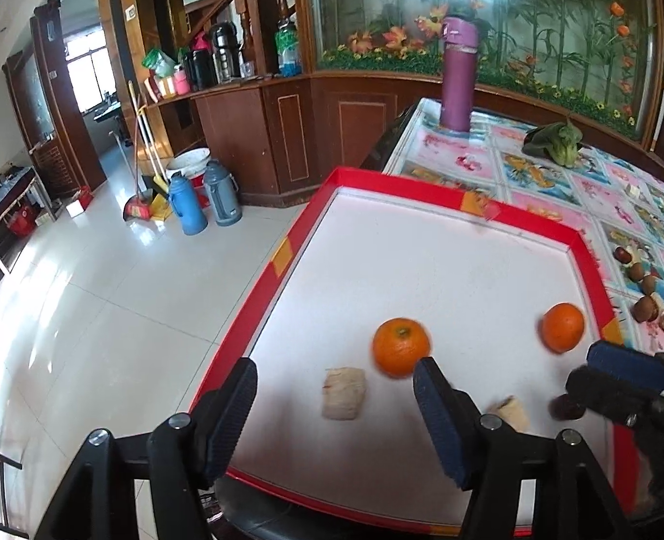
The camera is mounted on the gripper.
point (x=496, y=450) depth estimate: 5.7 cm
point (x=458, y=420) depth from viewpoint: 7.2 cm
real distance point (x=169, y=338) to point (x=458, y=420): 125.7 cm
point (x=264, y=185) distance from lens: 158.0 cm
